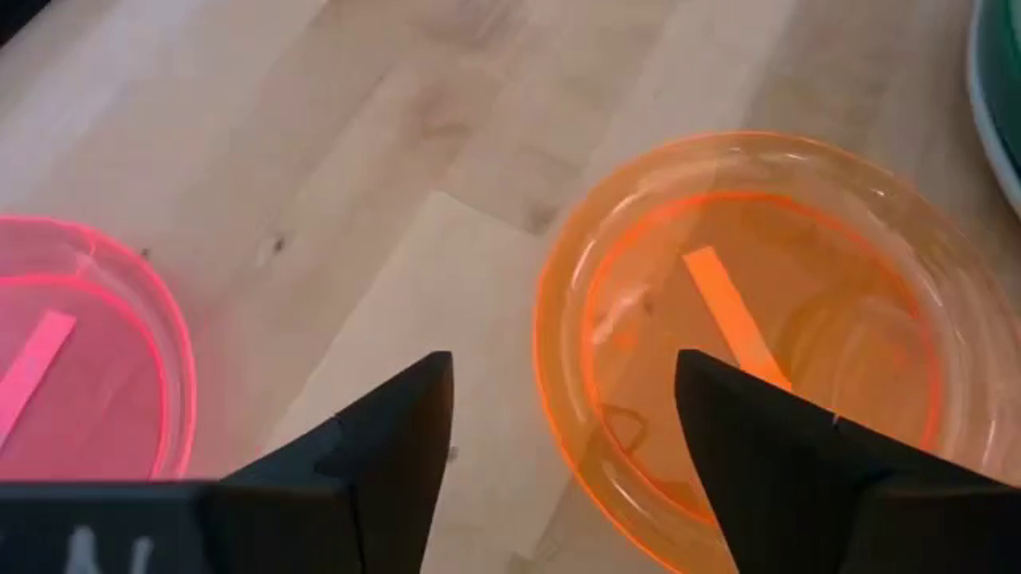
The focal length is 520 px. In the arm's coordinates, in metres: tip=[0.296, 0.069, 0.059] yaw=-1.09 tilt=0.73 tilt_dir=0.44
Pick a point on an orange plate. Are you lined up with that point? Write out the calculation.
Orange plate: pixel (753, 252)
Where the gripper would land if lowered vertically: (541, 422)
Offset right in the image ≈ 0.077 m
Offset up in the image ≈ 0.059 m
Image right, in the arm's axes = (cos(yaw), sin(yaw)) = (cos(-1.09), sin(-1.09)) = (0.462, -0.887)
Image up, in the arm's axes = (-sin(yaw), cos(yaw)) = (0.887, 0.462)
Move = offset right × image right + offset up × image up = 0.077 × (0.462, -0.887) + 0.059 × (0.887, 0.462) = (0.088, -0.041) m
Target = tip + move = (0.296, 0.069) + (0.088, -0.041) = (0.384, 0.028) m
Distance to move = √(0.088² + (-0.041)²) = 0.097 m
Lined up (within 0.02 m)? 0.097 ≥ 0.02, so no
